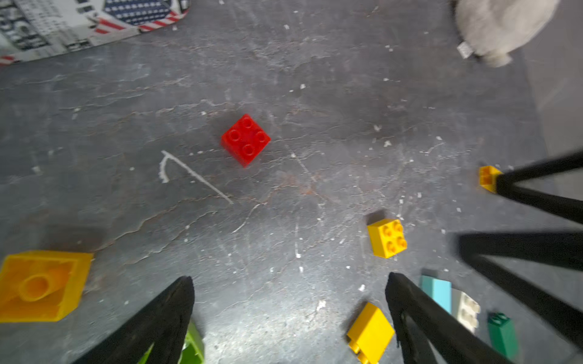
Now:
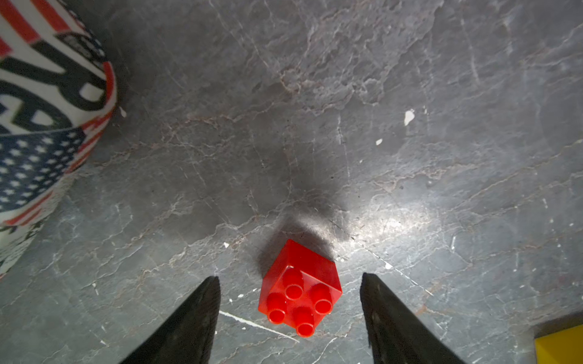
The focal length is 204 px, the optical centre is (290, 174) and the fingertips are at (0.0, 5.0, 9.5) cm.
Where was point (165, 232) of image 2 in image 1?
[165, 92]
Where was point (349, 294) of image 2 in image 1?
[271, 169]
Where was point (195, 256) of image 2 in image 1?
[178, 113]
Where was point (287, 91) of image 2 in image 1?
[256, 56]
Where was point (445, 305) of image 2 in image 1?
[322, 190]
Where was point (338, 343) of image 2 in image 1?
[259, 210]
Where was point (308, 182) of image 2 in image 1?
[259, 95]
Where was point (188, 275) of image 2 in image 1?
[166, 125]
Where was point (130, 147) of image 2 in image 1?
[169, 42]
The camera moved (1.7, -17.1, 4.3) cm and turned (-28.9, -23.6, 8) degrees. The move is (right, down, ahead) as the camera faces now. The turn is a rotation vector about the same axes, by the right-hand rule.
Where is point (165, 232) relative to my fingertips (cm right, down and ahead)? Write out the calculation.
Match in image 1: (165, 92)
Lens distortion: small
Corrected for the turn = (165, 92) rotated by (28.9, 23.6, -8) degrees = (220, -19)
Parallax in y = -19 - 232 = -251 px
Pixels from centre = -19 - 174 = -193 px
Depth = (focal length * move down - pixels from centre * move ahead) / parallax = (204 * (-17.1) - (-193) * 4.3) / (-251) = (-3488.4 - (-829.9)) / (-251) = -2658.5 / (-251) = 10.6 cm
Right of the camera = (x - centre x) * depth / focal length = (165 - 290) * 10.6 / 204 = -6.5 cm
Down from the camera = (y - centre y) * depth / focal length = (232 - 174) * 10.6 / 204 = 3.0 cm
Offset = (right, down, depth) - fingertips = (-6.5, 3.0, 10.6) - (0.0, 5.0, 9.5) = (-6.5, -2.0, 1.1) cm
Between the fingers? no
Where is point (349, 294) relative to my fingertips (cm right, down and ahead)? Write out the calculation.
Match in image 1: (271, 169)
Lens distortion: small
Corrected for the turn = (271, 169) rotated by (28.9, 23.6, -8) degrees = (354, 47)
Parallax in y = 47 - 294 = -247 px
Pixels from centre = 47 - 174 = -127 px
Depth = (focal length * move down - pixels from centre * move ahead) / parallax = (204 * (-17.1) - (-127) * 4.3) / (-247) = (-3488.4 - (-546.1)) / (-247) = -2942.3 / (-247) = 11.9 cm
Right of the camera ~ 3.4 cm
Down from the camera ~ 6.6 cm
Offset = (right, down, depth) - fingertips = (3.4, 6.6, 11.9) - (0.0, 5.0, 9.5) = (3.4, 1.6, 2.4) cm
Between the fingers? no
